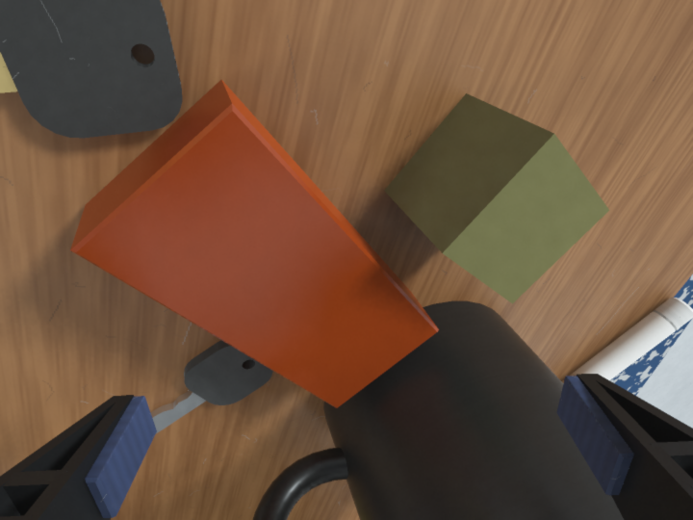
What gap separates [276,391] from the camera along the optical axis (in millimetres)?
147

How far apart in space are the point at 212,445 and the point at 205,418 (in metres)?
0.016

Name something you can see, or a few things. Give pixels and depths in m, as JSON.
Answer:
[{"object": "block", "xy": [252, 252], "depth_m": 0.089}, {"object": "key", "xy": [214, 381], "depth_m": 0.129}, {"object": "mug", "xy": [453, 435], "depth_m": 0.112}, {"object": "cube", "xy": [497, 195], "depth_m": 0.087}, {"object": "marker", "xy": [638, 339], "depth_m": 0.199}]

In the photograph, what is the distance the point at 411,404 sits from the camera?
123 millimetres

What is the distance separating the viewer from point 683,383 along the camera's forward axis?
87.21 inches

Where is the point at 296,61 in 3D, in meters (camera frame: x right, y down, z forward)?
(-0.011, -0.042, 0.090)

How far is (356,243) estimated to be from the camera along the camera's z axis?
0.097m

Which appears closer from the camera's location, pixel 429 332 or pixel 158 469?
pixel 429 332

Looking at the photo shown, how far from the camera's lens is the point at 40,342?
107 mm

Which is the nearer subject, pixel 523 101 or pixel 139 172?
pixel 139 172

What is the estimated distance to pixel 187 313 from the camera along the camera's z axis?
0.092 meters

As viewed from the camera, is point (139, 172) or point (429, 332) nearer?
point (139, 172)

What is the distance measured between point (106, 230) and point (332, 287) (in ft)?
0.160

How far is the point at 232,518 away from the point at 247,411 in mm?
71

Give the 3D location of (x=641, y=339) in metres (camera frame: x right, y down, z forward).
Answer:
(0.138, 0.037, 0.198)

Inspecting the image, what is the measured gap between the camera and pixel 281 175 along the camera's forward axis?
0.081 meters

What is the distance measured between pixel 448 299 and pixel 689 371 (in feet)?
8.790

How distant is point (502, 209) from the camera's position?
89 millimetres
